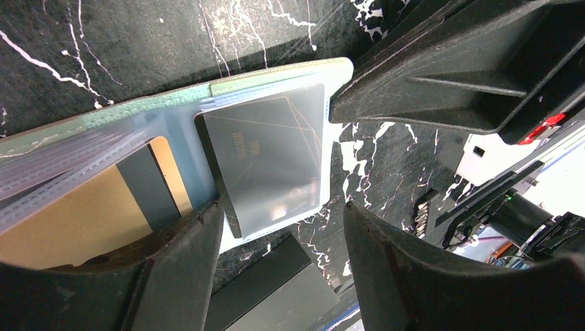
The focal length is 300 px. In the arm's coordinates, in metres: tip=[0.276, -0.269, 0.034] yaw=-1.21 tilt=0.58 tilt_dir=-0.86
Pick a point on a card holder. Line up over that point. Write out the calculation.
Card holder: at (276, 72)
Where the gripper would land: (273, 192)
Offset right in the image ≈ 0.002 m
Offset up in the image ≈ 0.064 m
Image right, in the arm's axes = (cos(yaw), sin(yaw)) = (cos(-1.21), sin(-1.21)) = (0.353, -0.936)
Image up, in the arm's axes = (-sin(yaw), cos(yaw)) = (0.936, 0.353)
Move = offset right × image right + offset up × image up = 0.002 × (0.353, -0.936) + 0.064 × (0.936, 0.353) = (0.061, 0.021) m
Goal = tip + move = (0.276, -0.269) + (0.061, 0.021) = (0.337, -0.248) m
Length of the move = √(0.061² + 0.021²) = 0.065 m
Already lined up (within 0.02 m)? 0.065 ≥ 0.02, so no
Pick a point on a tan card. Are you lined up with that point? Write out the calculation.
Tan card: at (70, 223)
Where the gripper would land: (273, 192)
Offset right in the image ≈ -0.084 m
Offset up in the image ≈ 0.024 m, ignoring height (the point only appears below the landing spot because of the viewpoint)
Image right, in the arm's axes = (cos(yaw), sin(yaw)) = (cos(-1.21), sin(-1.21)) = (0.353, -0.936)
Image up, in the arm's axes = (-sin(yaw), cos(yaw)) = (0.936, 0.353)
Move = offset right × image right + offset up × image up = -0.084 × (0.353, -0.936) + 0.024 × (0.936, 0.353) = (-0.007, 0.087) m
Goal = tip + move = (0.276, -0.269) + (-0.007, 0.087) = (0.269, -0.182) m
Length of the move = √((-0.007)² + 0.087²) = 0.087 m
Lined up (within 0.02 m)? 0.087 ≥ 0.02, so no
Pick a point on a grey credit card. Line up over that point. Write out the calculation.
Grey credit card: at (265, 162)
Where the gripper would land: (273, 192)
Offset right in the image ≈ -0.003 m
Offset up in the image ≈ 0.023 m
Image right, in the arm's axes = (cos(yaw), sin(yaw)) = (cos(-1.21), sin(-1.21)) = (0.353, -0.936)
Image up, in the arm's axes = (-sin(yaw), cos(yaw)) = (0.936, 0.353)
Move = offset right × image right + offset up × image up = -0.003 × (0.353, -0.936) + 0.023 × (0.936, 0.353) = (0.020, 0.011) m
Goal = tip + move = (0.276, -0.269) + (0.020, 0.011) = (0.296, -0.258) m
Length of the move = √(0.020² + 0.011²) = 0.023 m
Already lined up (within 0.02 m)? 0.023 ≥ 0.02, so no
